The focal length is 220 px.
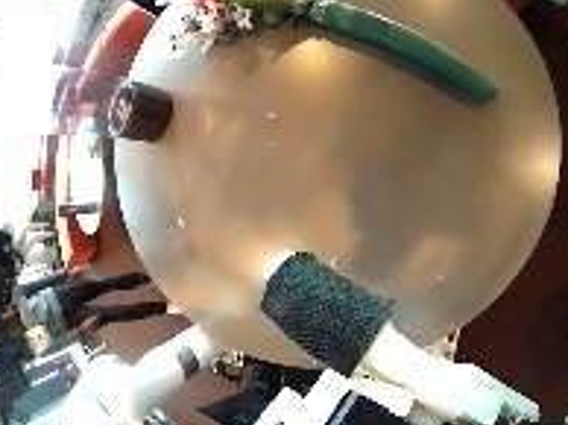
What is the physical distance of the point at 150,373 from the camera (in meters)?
0.297

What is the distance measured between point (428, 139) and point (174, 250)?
18.88 inches

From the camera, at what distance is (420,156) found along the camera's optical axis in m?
0.234

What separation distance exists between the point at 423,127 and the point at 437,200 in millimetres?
87

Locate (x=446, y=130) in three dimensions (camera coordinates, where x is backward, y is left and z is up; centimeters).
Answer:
(-21.7, -18.6, 10.1)

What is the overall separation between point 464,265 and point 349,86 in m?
0.260

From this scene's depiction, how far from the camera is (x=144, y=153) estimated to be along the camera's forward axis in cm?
45.8

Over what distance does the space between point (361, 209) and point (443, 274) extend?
12.9 cm

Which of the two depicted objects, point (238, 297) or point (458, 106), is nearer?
point (458, 106)

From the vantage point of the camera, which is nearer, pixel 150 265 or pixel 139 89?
pixel 139 89

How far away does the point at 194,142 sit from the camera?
383 millimetres

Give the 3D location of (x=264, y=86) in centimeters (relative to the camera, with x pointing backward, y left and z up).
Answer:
(-31.5, 2.7, 19.1)

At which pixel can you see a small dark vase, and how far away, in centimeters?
(139, 109), 34.5 centimeters

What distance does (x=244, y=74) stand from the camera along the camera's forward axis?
330 millimetres

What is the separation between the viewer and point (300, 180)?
0.991ft

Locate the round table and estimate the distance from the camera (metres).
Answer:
(402,194), 0.246 metres

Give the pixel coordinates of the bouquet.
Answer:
(329, 19)

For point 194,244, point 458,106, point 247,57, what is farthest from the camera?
point 194,244

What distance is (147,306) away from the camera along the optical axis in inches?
57.48

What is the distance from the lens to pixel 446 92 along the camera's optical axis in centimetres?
21.2
